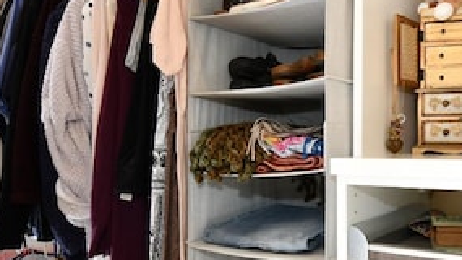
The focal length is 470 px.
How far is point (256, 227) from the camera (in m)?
1.12
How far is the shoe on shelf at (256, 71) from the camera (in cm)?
116.4
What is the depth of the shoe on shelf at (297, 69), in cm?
109.8
